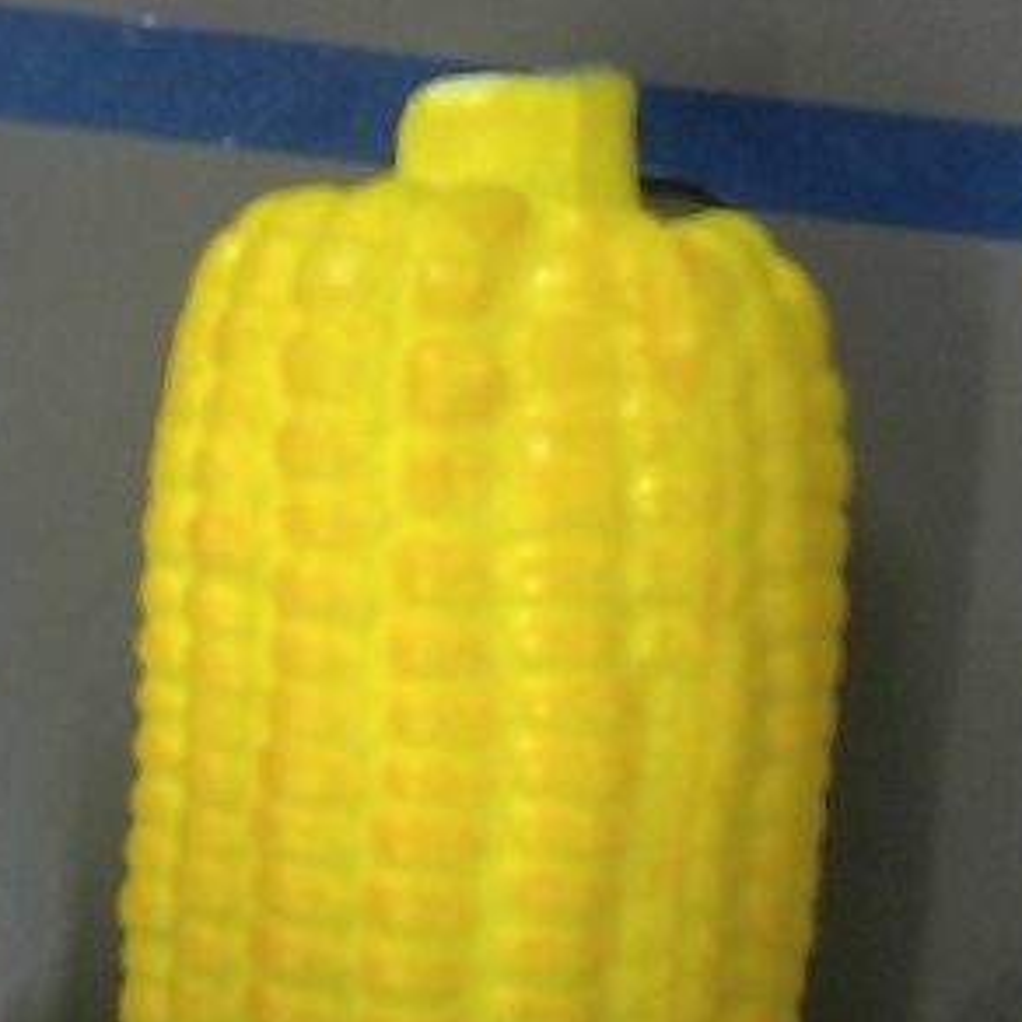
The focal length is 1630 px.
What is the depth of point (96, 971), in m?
0.150
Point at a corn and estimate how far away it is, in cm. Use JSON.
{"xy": [505, 477], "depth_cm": 10.1}
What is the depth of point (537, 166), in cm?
10.8
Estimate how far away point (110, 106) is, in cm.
14.3
